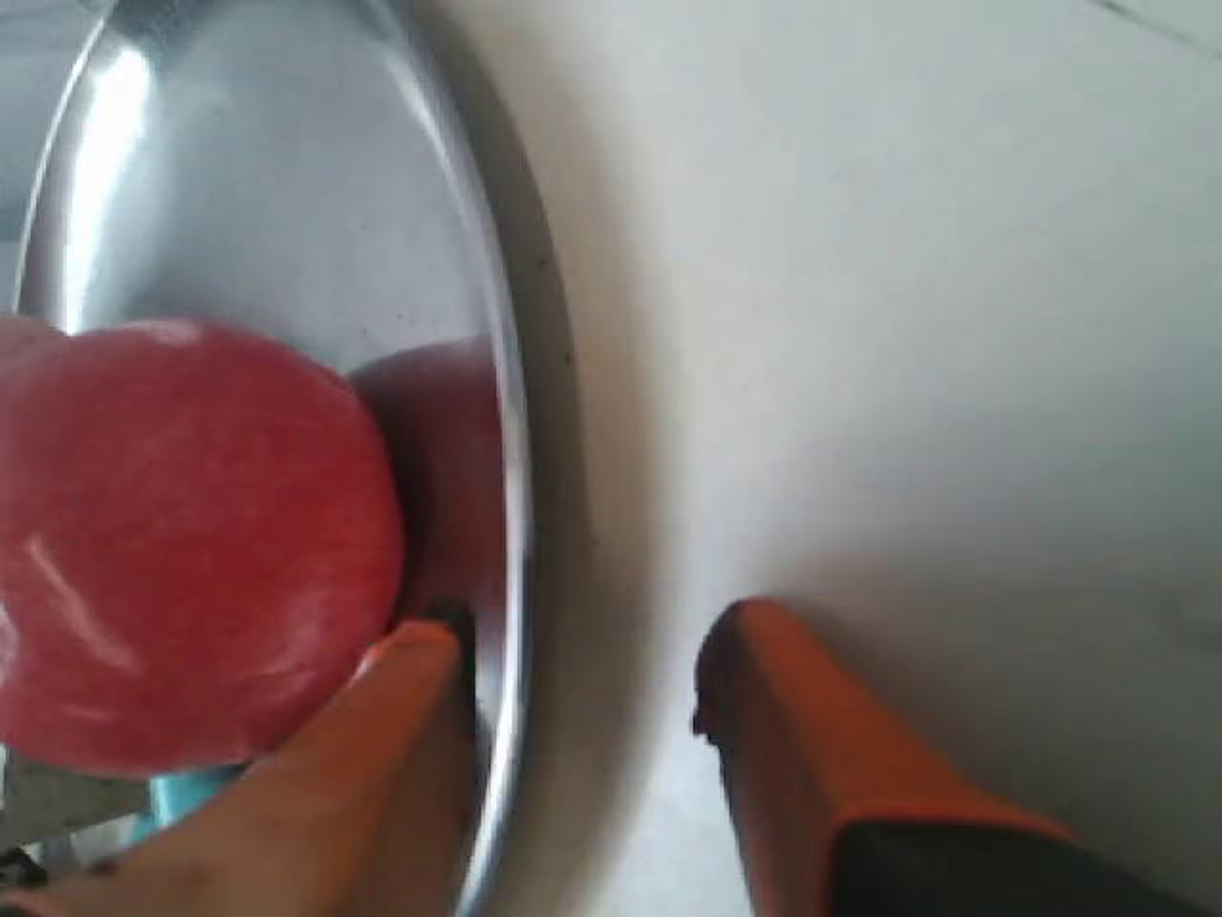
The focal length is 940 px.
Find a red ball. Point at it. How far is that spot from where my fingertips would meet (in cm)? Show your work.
Where the fingertips would meet: pixel (604, 668), depth: about 12.0 cm
Red ball: pixel (201, 530), depth: about 13.6 cm
Ahead = object depth - fingertip depth = 13.6 - 12.0 = 1.6 cm
Right of the fingertips: about -5.8 cm
Down from the fingertips: about -1.6 cm
Distance = sqrt(ahead^2 + right^2 + down^2) = sqrt(1.6^2 + (-5.8)^2 + (-1.6)^2) = 6.2 cm
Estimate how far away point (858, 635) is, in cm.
11.2
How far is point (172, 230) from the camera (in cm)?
23.9
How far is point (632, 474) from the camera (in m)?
0.136
